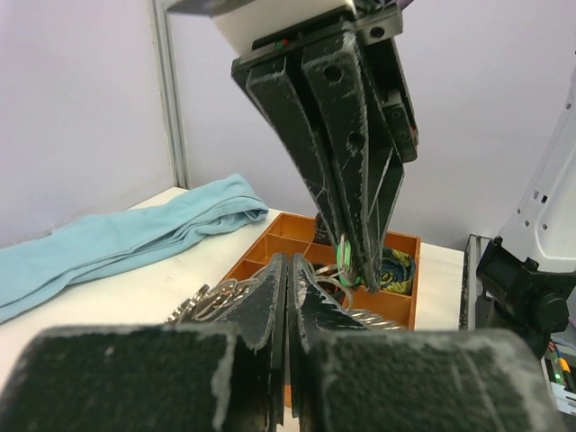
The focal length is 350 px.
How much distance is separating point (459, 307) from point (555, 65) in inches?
16.10

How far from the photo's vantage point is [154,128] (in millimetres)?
855

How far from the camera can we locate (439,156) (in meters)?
0.671

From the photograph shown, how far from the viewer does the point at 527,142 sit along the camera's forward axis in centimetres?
60.3

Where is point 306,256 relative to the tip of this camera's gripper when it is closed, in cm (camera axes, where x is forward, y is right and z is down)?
(41.6, 2.3, 4.7)

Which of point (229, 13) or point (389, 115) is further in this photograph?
point (389, 115)

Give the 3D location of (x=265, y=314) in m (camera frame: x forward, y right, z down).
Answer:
(0.085, -0.007, 0.024)

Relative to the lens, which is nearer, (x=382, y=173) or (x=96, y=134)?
(x=382, y=173)

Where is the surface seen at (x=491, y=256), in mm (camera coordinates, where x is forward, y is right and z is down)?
(393, 224, 46)

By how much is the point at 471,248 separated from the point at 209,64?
68.1 cm

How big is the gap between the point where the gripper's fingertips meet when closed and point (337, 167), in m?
0.054

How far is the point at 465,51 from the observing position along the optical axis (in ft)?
1.920

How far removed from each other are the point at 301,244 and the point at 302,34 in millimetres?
447

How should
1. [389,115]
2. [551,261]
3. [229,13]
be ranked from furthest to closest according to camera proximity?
[551,261] > [389,115] > [229,13]

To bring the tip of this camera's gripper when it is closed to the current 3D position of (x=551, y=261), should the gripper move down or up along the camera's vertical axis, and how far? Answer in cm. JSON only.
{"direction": "down", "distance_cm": 2.6}

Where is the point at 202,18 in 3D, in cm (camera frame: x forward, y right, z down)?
(75.7, -19.7, -42.8)

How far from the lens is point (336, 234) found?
7.12 inches

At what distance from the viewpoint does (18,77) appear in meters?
0.573

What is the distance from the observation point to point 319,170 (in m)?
0.173

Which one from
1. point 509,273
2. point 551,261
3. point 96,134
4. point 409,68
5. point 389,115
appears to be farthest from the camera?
point 96,134

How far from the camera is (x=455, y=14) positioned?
57.1 cm

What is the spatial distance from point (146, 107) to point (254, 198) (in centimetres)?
35.4

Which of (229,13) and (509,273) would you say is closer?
(229,13)

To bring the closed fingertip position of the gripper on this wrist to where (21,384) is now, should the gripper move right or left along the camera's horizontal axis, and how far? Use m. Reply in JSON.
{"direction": "left", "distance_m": 0.021}

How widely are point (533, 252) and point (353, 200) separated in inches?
10.87

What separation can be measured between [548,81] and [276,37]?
594 millimetres

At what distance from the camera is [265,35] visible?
159mm
